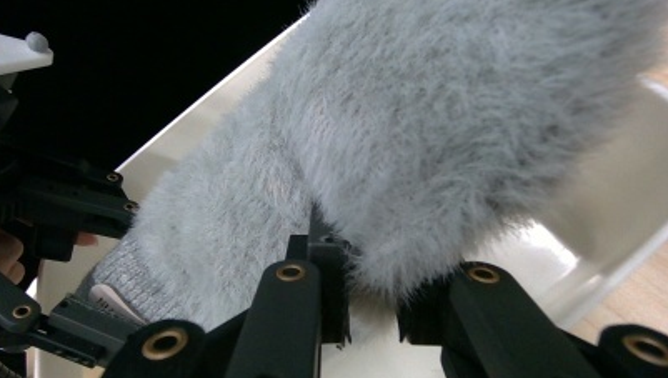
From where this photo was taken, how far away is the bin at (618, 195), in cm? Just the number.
16.2
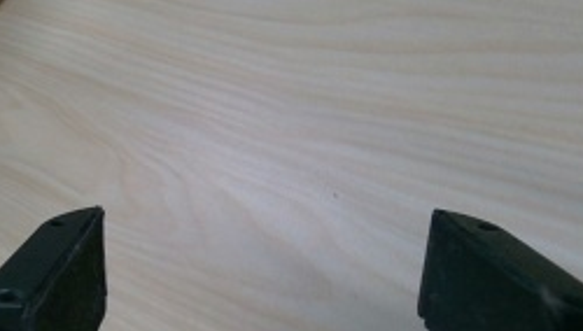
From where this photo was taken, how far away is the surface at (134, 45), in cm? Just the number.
28.1
